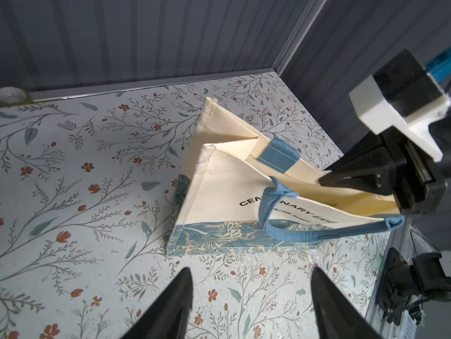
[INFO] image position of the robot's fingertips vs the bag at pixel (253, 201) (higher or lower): Lower.
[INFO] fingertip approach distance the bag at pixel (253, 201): 9.8 cm.
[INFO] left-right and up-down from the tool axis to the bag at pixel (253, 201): Right: 0.3 cm and down: 2.9 cm.
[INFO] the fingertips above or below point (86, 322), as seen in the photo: Above.
